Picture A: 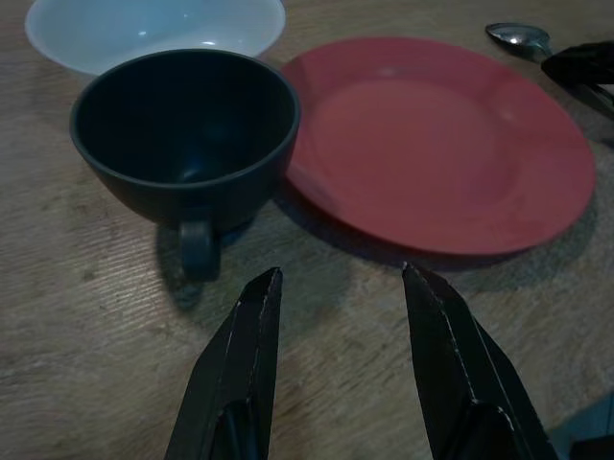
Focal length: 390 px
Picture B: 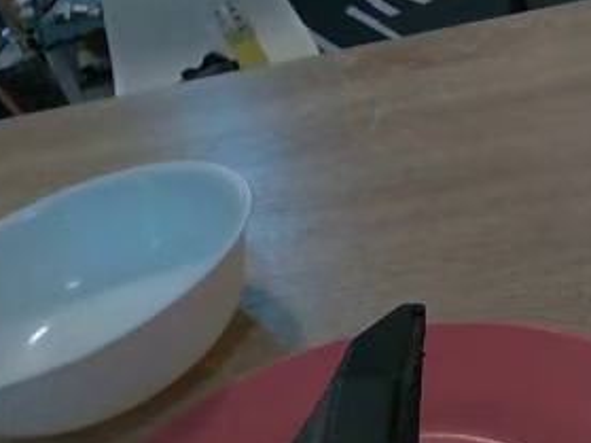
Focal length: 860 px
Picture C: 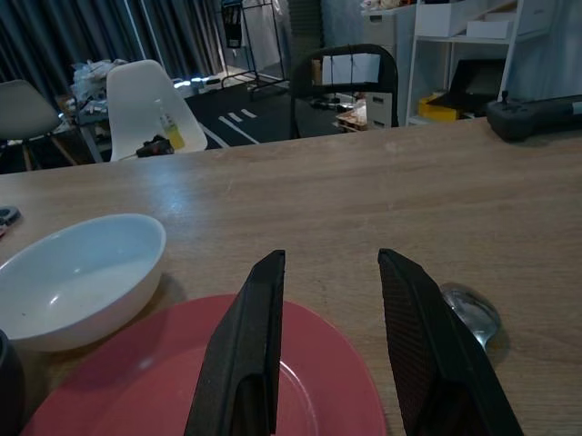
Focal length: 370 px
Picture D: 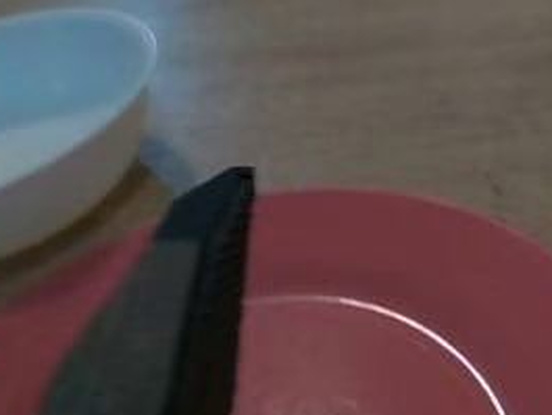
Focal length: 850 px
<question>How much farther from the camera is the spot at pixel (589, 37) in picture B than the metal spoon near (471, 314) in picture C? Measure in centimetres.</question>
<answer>28.7 cm</answer>
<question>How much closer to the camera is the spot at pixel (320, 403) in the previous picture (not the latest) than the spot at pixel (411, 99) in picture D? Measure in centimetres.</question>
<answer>14.8 cm</answer>
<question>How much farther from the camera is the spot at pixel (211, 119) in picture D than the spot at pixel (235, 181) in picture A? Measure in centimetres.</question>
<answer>24.6 cm</answer>
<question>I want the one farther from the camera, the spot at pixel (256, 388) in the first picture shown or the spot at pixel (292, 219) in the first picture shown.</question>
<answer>the spot at pixel (292, 219) in the first picture shown</answer>
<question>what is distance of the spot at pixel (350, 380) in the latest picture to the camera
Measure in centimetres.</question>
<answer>25.0 cm</answer>
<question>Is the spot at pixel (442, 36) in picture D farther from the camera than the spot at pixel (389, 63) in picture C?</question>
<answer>no</answer>
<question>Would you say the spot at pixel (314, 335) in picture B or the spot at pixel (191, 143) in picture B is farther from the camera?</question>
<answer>the spot at pixel (191, 143) in picture B</answer>
